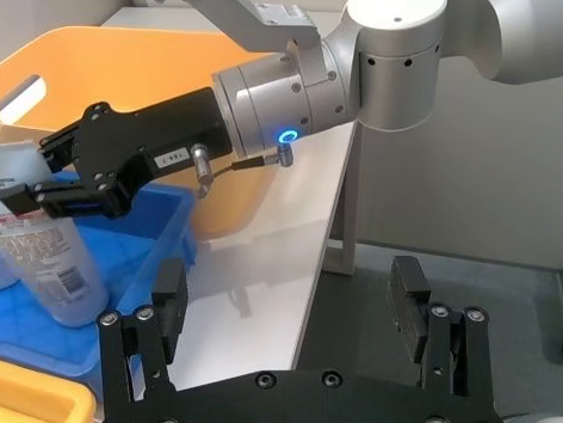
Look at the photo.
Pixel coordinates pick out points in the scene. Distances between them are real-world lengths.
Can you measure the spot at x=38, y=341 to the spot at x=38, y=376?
The Euclidean distance from the spot at x=38, y=341 to the spot at x=38, y=376 measures 9.9 cm.
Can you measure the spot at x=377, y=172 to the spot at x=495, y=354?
The Euclidean distance from the spot at x=377, y=172 to the spot at x=495, y=354 measures 49.0 cm.
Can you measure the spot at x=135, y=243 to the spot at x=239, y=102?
The Euclidean distance from the spot at x=135, y=243 to the spot at x=239, y=102 measures 22.1 cm.
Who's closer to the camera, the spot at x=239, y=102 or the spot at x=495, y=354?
Between the spot at x=239, y=102 and the spot at x=495, y=354, the one closer to the camera is the spot at x=239, y=102.
